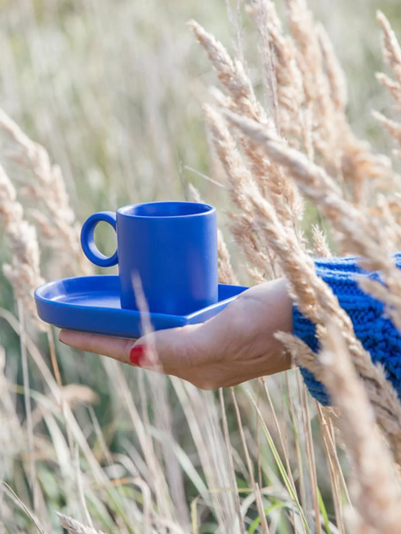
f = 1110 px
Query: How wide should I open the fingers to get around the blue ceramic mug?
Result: 10.8 cm.
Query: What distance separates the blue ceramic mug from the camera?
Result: 82.0 cm.
